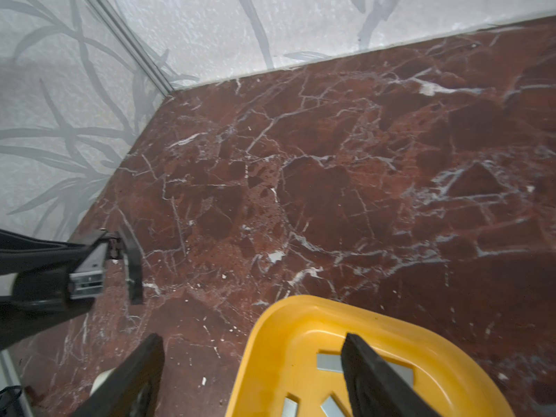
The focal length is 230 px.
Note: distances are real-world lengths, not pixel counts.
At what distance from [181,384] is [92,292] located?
199 millimetres

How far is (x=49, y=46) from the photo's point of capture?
0.490 metres

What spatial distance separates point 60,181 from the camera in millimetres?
541

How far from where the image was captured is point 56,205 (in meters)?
0.539

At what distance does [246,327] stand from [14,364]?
19.55 inches

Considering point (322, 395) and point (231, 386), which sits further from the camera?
point (231, 386)

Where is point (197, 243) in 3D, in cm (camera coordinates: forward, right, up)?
(36.1, -13.0, -5.3)

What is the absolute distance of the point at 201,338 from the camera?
0.931ft

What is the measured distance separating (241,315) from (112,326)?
234 millimetres

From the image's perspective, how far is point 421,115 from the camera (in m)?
0.327

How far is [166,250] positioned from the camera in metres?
0.378

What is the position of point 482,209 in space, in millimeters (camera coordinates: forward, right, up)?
(252, 194, 0)

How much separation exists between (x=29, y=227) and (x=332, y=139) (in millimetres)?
708

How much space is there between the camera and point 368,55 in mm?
422

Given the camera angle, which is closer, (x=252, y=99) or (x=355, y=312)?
(x=355, y=312)

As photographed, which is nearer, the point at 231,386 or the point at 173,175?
the point at 231,386

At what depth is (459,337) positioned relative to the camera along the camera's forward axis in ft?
0.694

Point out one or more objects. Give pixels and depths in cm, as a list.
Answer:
- bright metal channel [89, 275]: 12.7 cm
